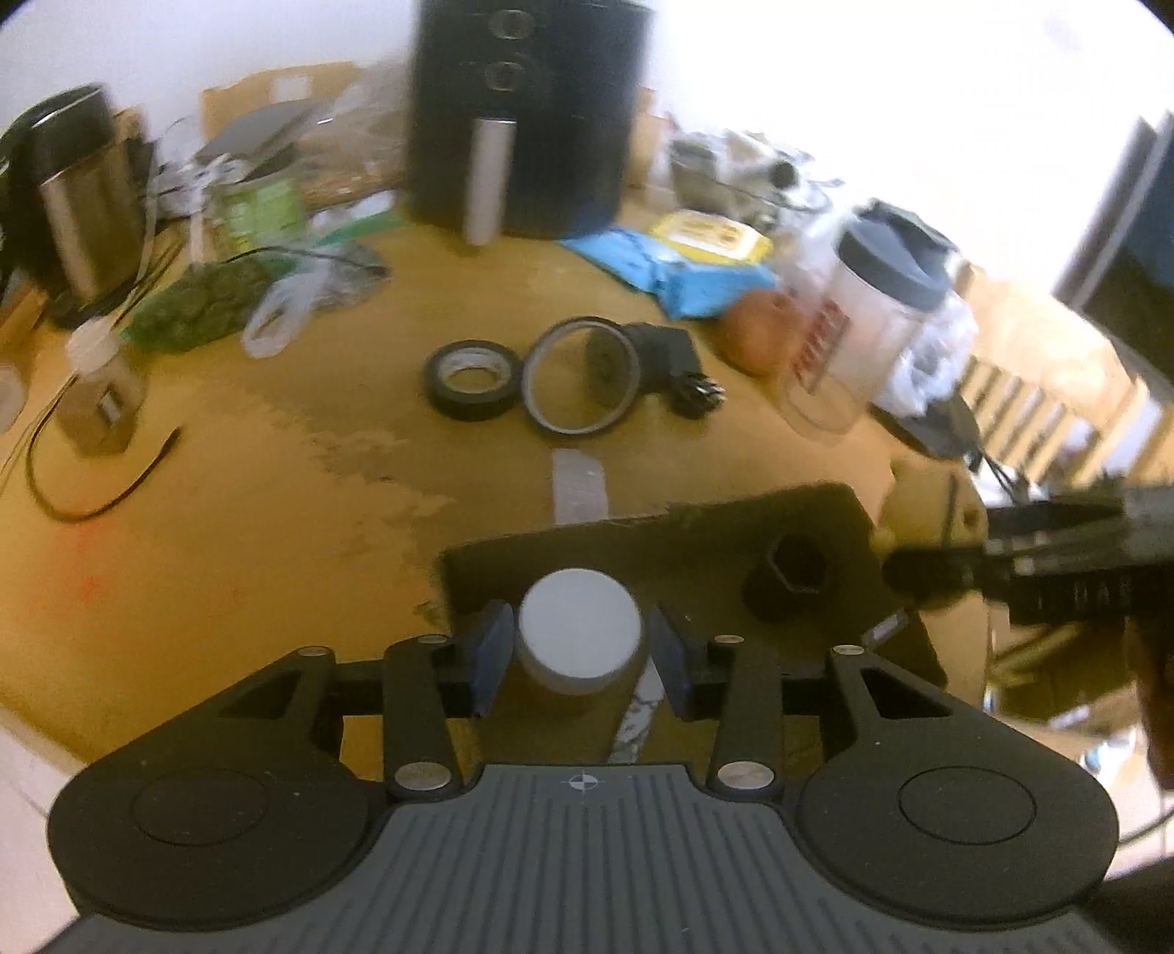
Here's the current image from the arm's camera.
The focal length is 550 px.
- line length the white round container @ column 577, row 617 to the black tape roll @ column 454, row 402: 7.8 in
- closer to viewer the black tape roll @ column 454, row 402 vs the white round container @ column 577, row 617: the white round container
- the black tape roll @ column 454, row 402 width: 2.7 in
